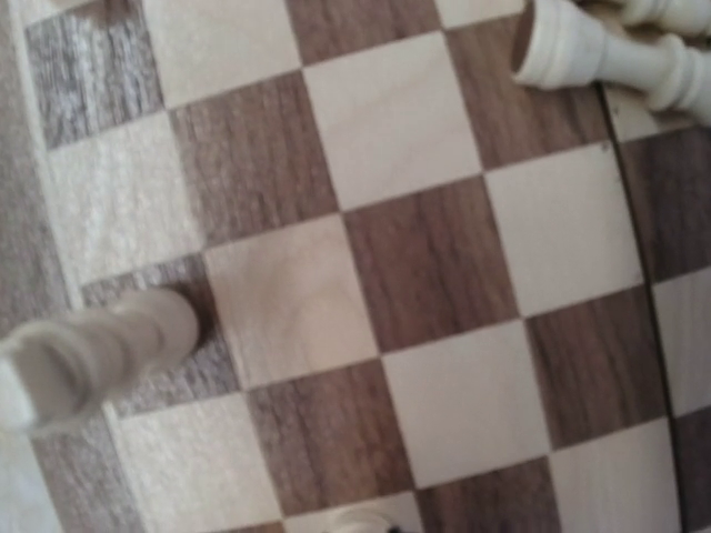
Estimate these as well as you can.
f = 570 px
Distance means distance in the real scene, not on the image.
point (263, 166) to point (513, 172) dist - 0.051 meters
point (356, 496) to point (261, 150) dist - 0.076 meters
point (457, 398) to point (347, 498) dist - 0.032 meters
